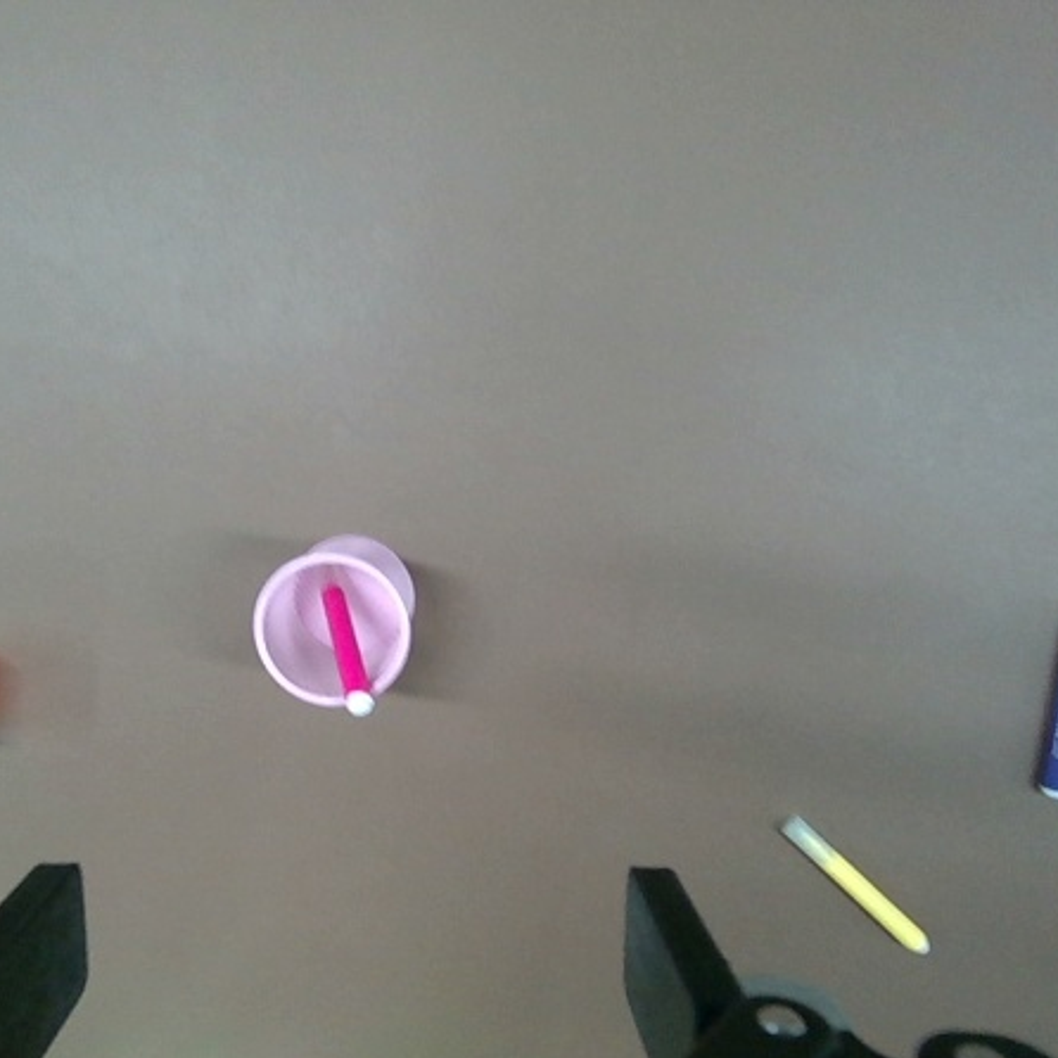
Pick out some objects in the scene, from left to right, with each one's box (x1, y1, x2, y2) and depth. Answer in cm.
1. pink cup: [254, 536, 415, 714]; 59.1 cm
2. pink marker: [323, 584, 375, 716]; 52.6 cm
3. yellow marker: [780, 816, 930, 954]; 63.0 cm

